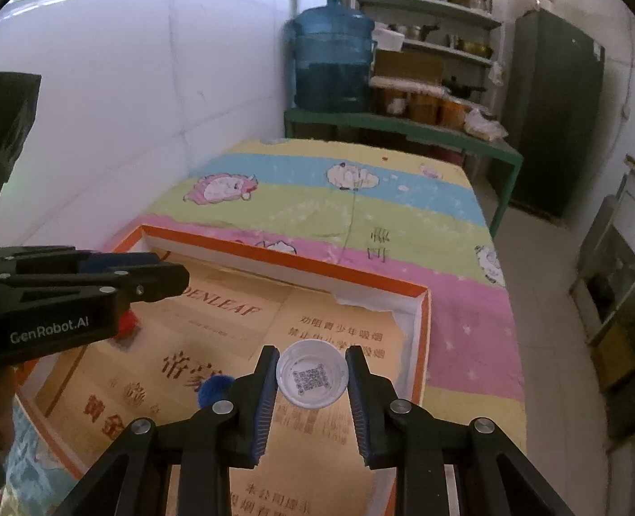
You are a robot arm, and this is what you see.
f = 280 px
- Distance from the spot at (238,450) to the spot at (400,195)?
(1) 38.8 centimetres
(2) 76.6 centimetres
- 1
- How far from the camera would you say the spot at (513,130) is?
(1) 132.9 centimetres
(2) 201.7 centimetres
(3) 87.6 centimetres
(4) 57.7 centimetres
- 1
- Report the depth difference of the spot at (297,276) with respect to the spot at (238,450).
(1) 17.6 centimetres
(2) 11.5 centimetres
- 1
